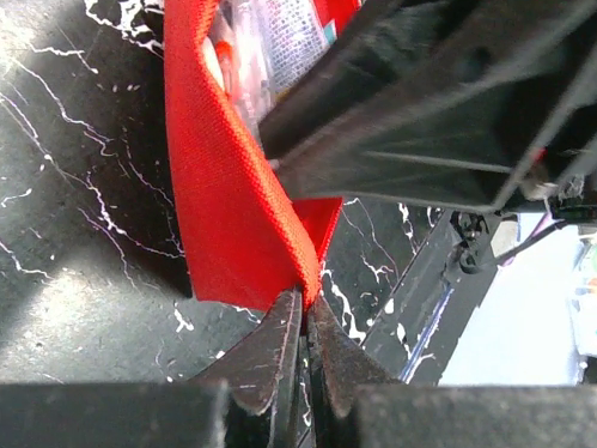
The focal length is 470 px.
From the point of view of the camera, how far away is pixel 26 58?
0.21m

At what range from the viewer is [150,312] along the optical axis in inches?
9.57

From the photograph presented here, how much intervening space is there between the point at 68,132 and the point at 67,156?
0.036 feet

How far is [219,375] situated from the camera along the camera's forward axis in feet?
0.26

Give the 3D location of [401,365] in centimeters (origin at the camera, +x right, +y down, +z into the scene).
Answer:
(9.1, 12.5, 40.6)

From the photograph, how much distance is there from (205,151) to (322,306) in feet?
0.19

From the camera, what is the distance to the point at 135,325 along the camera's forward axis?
23.8cm

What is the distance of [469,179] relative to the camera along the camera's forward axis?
16.2 cm

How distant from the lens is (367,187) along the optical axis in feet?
0.53

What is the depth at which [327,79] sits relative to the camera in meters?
0.15

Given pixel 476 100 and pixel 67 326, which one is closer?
pixel 476 100

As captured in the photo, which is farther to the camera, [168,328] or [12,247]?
[168,328]

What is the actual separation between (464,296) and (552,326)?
299 mm

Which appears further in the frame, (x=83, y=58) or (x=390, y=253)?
(x=390, y=253)

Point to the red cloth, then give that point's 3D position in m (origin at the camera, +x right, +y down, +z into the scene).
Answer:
(223, 192), at (-0.023, -0.009, 0.143)

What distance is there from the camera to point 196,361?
10.31 inches

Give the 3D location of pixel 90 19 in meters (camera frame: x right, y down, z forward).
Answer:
(-0.097, -0.096, 0.224)

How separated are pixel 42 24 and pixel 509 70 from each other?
19.8 centimetres
